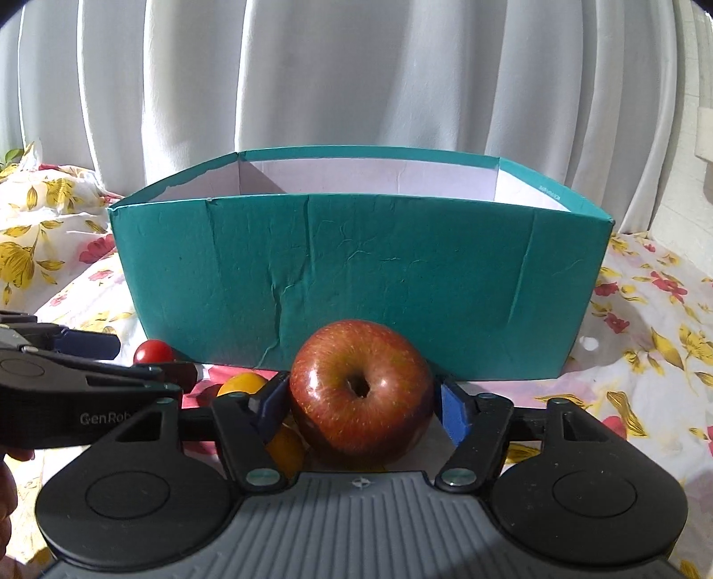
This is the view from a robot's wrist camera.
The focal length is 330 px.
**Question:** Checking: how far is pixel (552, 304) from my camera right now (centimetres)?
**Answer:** The camera sees pixel (552, 304) at a depth of 15.8 cm.

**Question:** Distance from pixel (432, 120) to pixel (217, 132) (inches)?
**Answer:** The straight-line distance between pixel (217, 132) and pixel (432, 120) is 11.7 in.

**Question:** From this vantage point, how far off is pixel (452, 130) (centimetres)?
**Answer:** The depth of pixel (452, 130) is 39.8 cm.

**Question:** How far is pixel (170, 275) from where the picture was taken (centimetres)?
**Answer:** Looking through the camera, pixel (170, 275) is about 16.4 cm away.

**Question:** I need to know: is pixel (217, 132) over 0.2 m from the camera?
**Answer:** Yes.

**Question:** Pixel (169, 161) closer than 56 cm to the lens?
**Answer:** Yes.

